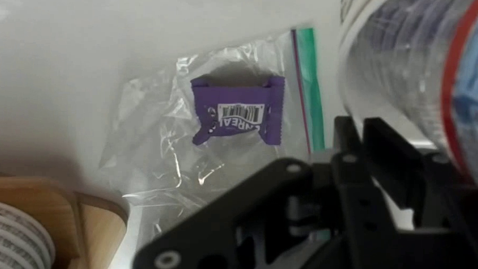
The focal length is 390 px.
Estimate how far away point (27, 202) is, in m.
0.24
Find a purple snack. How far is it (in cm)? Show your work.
Pixel: (236, 110)
Opposite edges: (196, 110), (281, 110)
Size in pixels = 281 - 196 = 85 px
Real size: about 5.8 cm
Distance from the camera = focal length * real size / size in pixels = 390 * 5.8 / 85 = 26.6 cm
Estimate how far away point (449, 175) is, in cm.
11.6
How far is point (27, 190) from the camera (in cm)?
23.7
